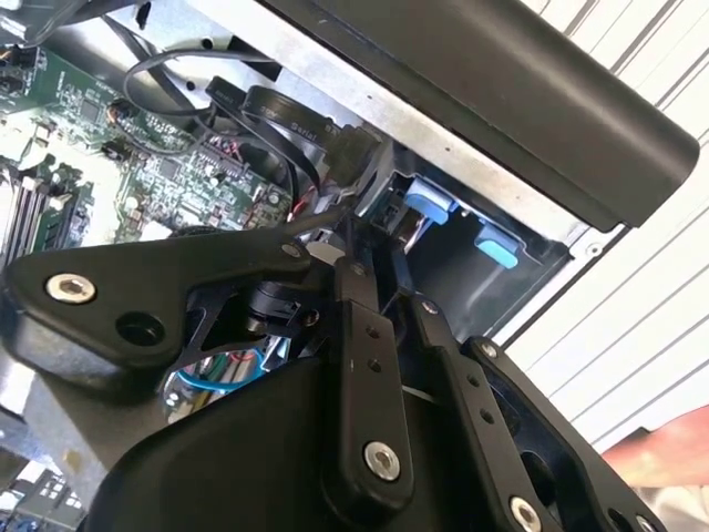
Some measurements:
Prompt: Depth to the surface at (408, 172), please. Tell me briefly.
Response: The depth is 15.5 cm.

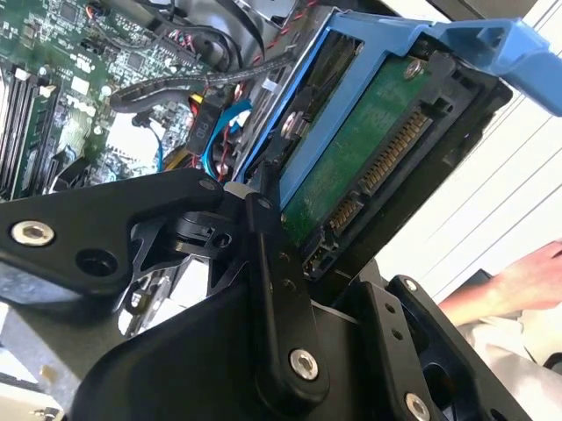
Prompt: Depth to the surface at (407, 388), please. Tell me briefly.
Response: The depth is 7.4 cm.

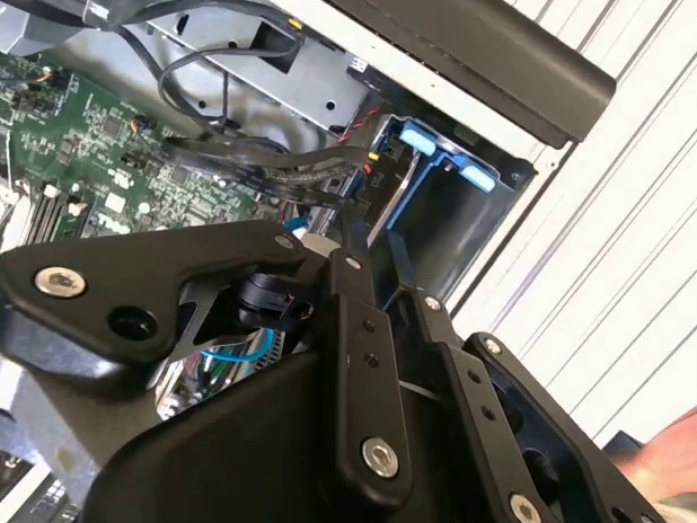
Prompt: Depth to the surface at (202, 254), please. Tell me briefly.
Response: The depth is 9.4 cm.

